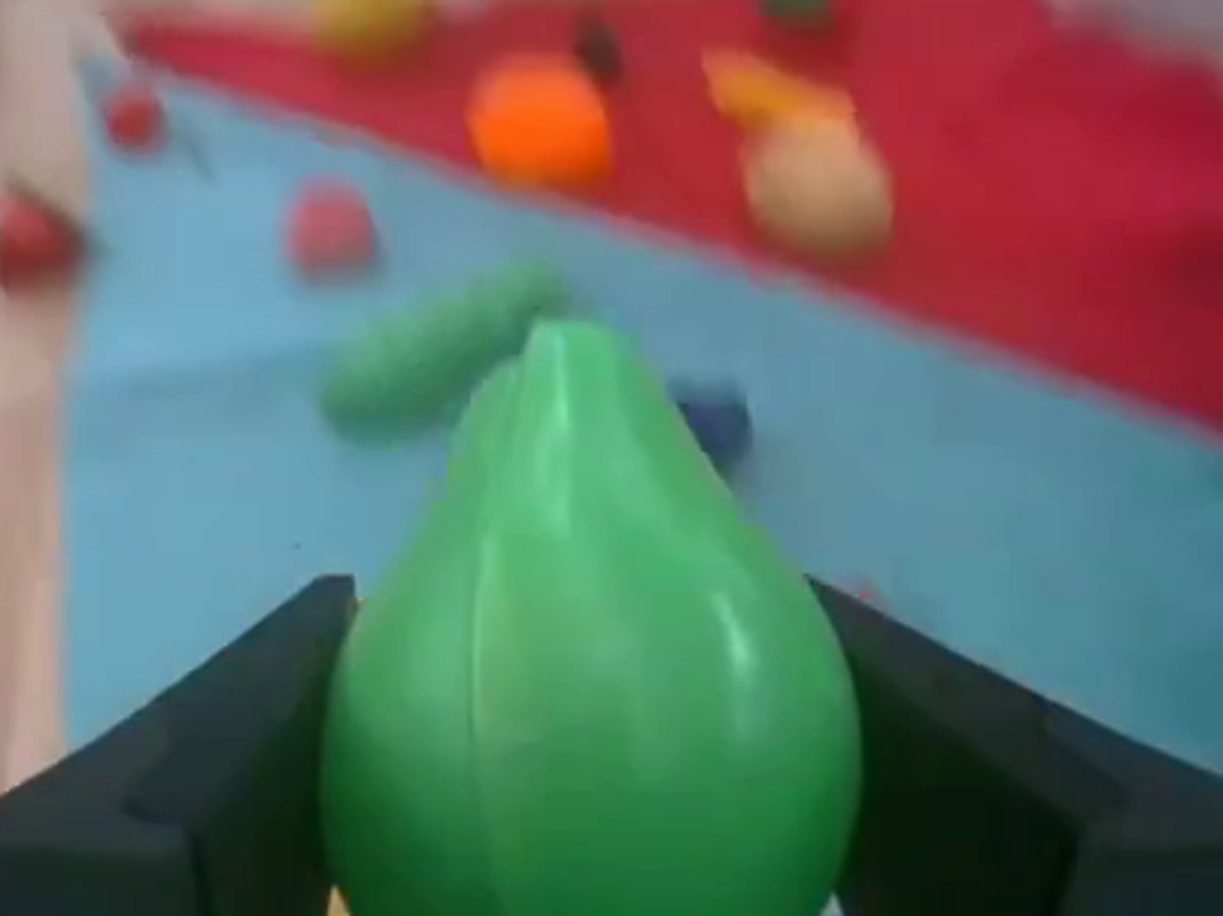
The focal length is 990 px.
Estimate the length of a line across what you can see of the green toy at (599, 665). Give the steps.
Real size ≈ 4.1 cm
Endpoints: (338, 665), (845, 665)
Size in the image = 845 - 338 = 507 px
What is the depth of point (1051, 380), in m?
0.306
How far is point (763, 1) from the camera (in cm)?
44.3
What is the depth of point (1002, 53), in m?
0.420
